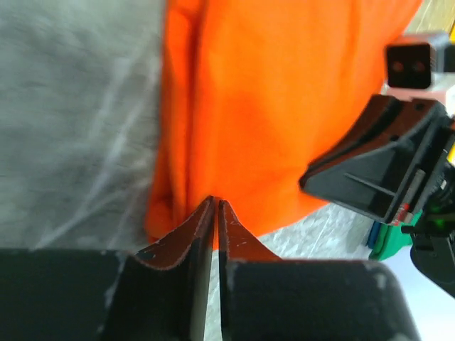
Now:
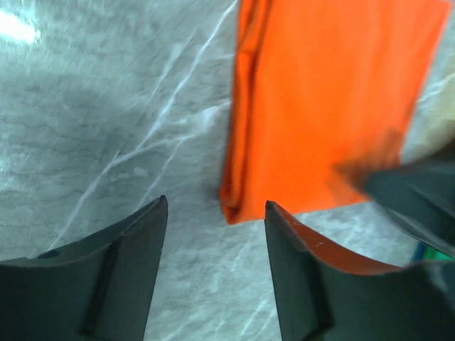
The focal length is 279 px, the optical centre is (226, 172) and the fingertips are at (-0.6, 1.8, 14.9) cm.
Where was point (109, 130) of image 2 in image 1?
[31, 201]
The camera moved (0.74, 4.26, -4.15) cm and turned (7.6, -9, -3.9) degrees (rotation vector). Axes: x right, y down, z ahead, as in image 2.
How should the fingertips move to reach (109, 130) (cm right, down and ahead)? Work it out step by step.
Match in image 1: (31, 201)
Lens distortion: small
Without the rotation = (31, 201) rotated by (-7.6, 9, 3.9) degrees = (85, 224)
Shift in y = 224 − 130 = 94 px
Pixels from centre = 224 − 172 = 52 px
Depth = (focal length × move down − pixels from centre × move ahead) / shift = (279 × 4.26 − 52 × (-4.15)) / 94 = (1188.54 − (-215.8)) / 94 = 1404.34 / 94 = 14.9 cm
Right of the camera = (x − centre x) × depth / focal length = (109 − 226) × 14.9 / 279 = -6.2 cm
Down from the camera = (y − centre y) × depth / focal length = (130 − 172) × 14.9 / 279 = -2.2 cm
From the fingertips = (right, down, depth) − fingertips = (-6.2, -2.2, 14.9) − (-0.6, 1.8, 14.9) = (-5.6, -4.0, 0.0) cm
Between the fingers? no
